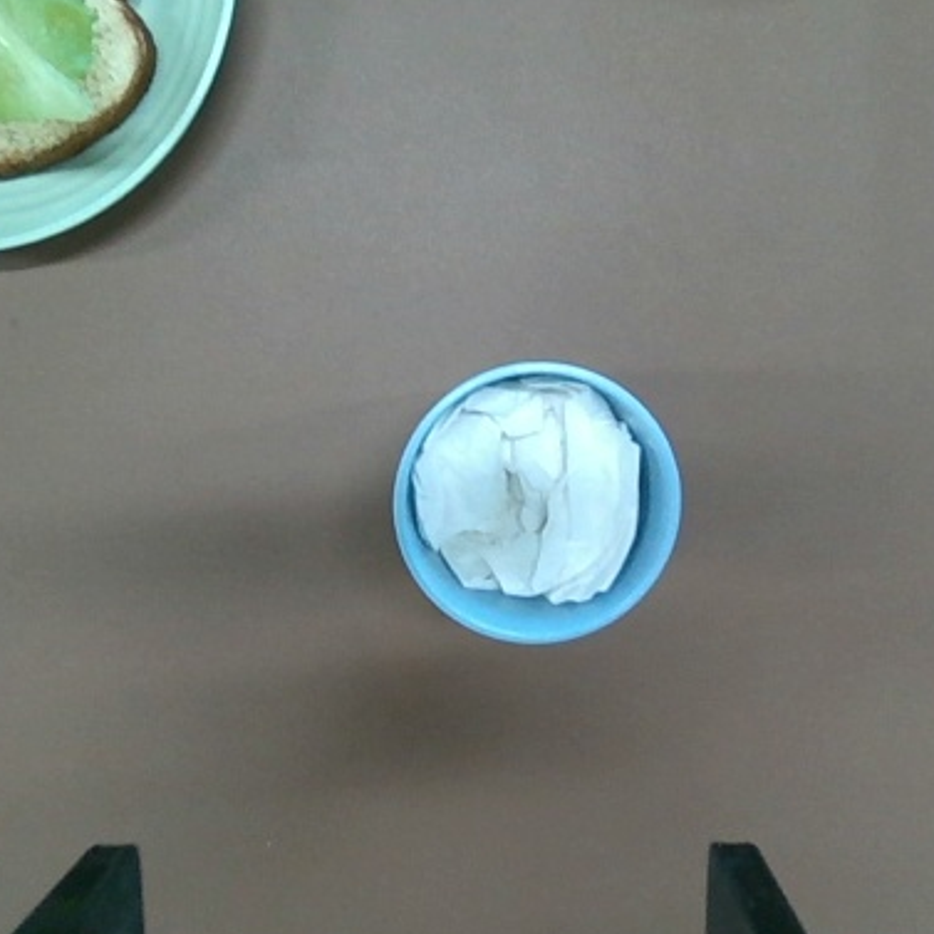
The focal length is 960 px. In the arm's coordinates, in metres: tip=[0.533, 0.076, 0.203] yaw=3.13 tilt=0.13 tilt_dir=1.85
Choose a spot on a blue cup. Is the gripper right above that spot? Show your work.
Blue cup: at (516, 620)
Spot straight below the gripper: (441, 549)
Gap right in the image ≈ 0.023 m
Gap up in the image ≈ 0.001 m
Image right, in the arm's axes = (cos(yaw), sin(yaw)) = (cos(3.13), sin(3.13)) = (-1.000, 0.012)
Image up, in the arm's axes = (-sin(yaw), cos(yaw)) = (-0.012, -1.000)
Move = gap right * image right + gap up * image up = 0.023 * (-1.000, 0.012) + 0.001 * (-0.012, -1.000) = (-0.023, -0.001) m
Goal = tip + move = (0.533, 0.076) + (-0.023, -0.001) = (0.510, 0.075) m
Distance to move = sqrt((-0.023)^2 + (-0.001)^2) = 0.023 m
Lined up (within 0.02 m)? 0.023 >= 0.02, so no
